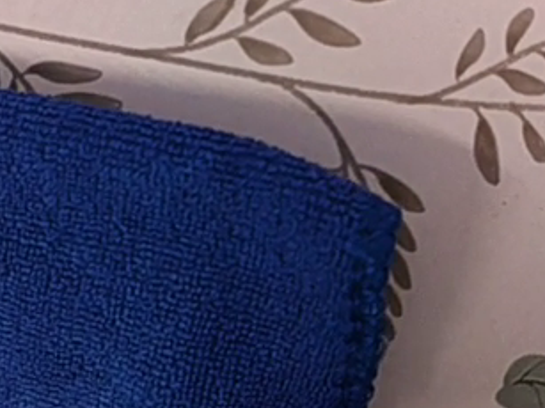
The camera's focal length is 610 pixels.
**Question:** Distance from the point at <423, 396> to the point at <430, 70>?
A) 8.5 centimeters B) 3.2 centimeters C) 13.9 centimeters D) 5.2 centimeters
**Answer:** D

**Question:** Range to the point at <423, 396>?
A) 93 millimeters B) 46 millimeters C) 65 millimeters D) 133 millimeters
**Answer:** A

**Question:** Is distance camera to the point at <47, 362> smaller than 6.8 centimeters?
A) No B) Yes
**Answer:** A

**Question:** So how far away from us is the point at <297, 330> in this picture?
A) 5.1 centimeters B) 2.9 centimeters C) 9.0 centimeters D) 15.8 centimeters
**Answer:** C

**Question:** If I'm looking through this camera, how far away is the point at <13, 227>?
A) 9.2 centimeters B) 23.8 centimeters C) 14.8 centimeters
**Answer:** A

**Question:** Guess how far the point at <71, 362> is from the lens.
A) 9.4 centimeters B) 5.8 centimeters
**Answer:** A

